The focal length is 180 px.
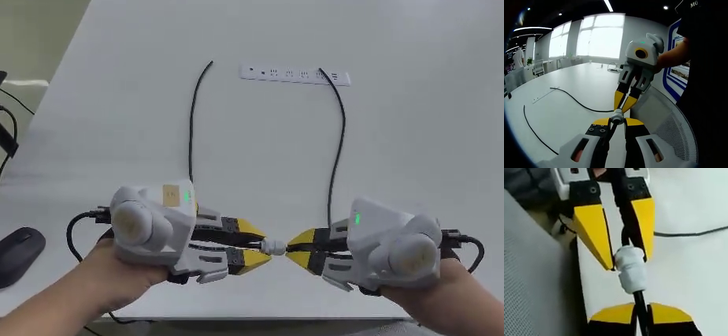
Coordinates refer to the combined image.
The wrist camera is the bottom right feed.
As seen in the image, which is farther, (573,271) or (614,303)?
(573,271)

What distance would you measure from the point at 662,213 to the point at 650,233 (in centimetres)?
28.4

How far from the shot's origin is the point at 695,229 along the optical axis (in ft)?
1.225

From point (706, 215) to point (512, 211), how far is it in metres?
0.422

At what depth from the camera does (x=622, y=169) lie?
14.4cm

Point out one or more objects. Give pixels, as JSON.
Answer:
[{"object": "black cable", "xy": [642, 311]}]

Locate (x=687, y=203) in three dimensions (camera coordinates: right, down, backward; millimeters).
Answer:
(187, -124, -430)

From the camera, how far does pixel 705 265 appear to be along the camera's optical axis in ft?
1.038

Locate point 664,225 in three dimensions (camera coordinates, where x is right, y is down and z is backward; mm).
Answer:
(107, -57, -380)

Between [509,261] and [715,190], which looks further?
[715,190]

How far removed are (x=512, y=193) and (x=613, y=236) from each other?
1.477 ft

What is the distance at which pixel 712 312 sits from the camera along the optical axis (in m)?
0.261

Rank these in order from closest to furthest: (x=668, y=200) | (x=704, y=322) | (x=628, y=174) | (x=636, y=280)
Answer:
(x=636, y=280) → (x=628, y=174) → (x=704, y=322) → (x=668, y=200)

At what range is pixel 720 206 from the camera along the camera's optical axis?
425mm

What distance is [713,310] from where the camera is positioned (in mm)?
262

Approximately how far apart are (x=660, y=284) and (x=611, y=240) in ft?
0.420

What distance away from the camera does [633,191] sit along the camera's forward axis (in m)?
0.143

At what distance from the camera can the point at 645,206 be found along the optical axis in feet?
0.469
